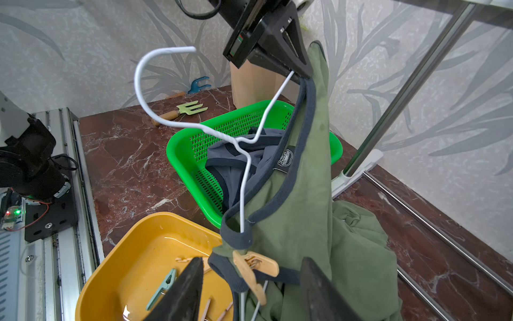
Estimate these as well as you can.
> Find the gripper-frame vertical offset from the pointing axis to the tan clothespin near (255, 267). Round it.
down 8 cm
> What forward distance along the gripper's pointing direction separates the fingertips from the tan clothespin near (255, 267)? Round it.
6 cm
